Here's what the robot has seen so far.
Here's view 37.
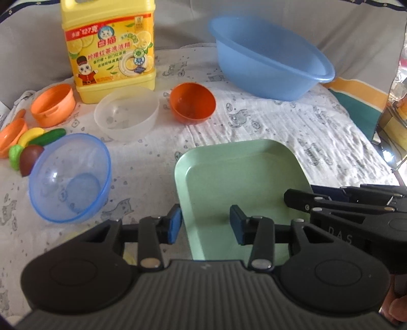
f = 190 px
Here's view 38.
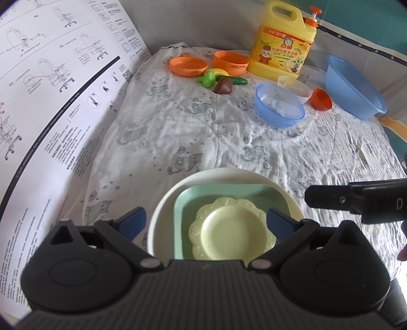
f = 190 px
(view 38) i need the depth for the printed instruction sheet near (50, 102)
Roughly 0.219m from the viewpoint.
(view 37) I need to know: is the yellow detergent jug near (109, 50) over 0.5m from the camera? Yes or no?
no
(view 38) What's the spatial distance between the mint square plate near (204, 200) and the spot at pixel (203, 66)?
0.340m
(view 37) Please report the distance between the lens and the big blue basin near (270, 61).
Approximately 0.232m.
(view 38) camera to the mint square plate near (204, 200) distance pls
It's about 0.221m away.
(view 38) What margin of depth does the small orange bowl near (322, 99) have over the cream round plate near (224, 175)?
By about 0.177m.
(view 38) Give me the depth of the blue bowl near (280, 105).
The camera is 0.382m from the blue bowl near (280, 105).
